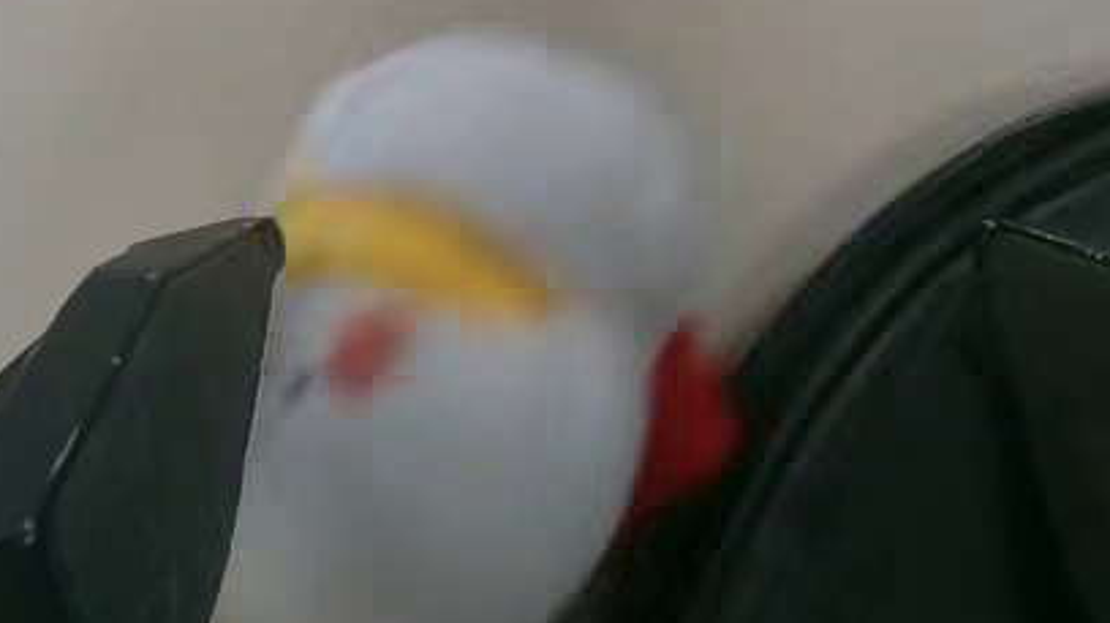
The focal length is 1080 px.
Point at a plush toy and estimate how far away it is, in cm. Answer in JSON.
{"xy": [488, 382], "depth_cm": 9.7}
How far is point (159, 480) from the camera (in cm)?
7.2
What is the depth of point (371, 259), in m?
0.10
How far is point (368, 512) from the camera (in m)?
0.09
